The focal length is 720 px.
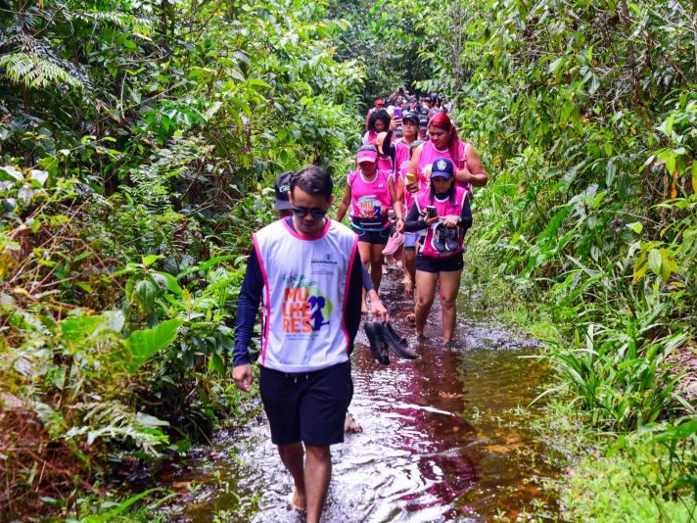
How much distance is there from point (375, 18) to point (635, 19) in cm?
1762

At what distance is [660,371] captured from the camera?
4975 millimetres

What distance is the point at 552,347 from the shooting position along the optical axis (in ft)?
19.0

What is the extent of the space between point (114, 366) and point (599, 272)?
14.2 ft

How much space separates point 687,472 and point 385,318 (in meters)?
1.83

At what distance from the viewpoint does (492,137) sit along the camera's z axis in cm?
1037

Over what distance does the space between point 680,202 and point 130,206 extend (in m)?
4.01

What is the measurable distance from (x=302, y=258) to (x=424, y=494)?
5.36ft

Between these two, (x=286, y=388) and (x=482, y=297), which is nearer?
(x=286, y=388)

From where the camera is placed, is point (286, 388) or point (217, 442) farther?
point (217, 442)

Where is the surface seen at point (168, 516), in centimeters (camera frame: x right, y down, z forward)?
(-100, 142, 399)

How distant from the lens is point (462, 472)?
4539 millimetres

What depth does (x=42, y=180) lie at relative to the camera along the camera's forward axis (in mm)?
3997

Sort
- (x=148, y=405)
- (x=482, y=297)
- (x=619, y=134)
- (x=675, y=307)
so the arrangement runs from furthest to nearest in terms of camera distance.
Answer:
(x=482, y=297), (x=619, y=134), (x=675, y=307), (x=148, y=405)

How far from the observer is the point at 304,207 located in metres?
3.74

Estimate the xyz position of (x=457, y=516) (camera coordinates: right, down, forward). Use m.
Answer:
(0.60, 1.41, 3.97)

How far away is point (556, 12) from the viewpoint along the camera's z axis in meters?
6.17

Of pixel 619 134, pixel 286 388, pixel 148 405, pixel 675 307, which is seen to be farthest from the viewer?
pixel 619 134

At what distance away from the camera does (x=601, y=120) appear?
6.89 m

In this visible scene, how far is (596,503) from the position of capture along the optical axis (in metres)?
3.87

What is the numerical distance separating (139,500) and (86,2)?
4537 millimetres

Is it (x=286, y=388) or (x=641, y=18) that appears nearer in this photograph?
(x=286, y=388)

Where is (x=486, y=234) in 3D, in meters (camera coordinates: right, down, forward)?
(1.92, -0.38, 10.05)
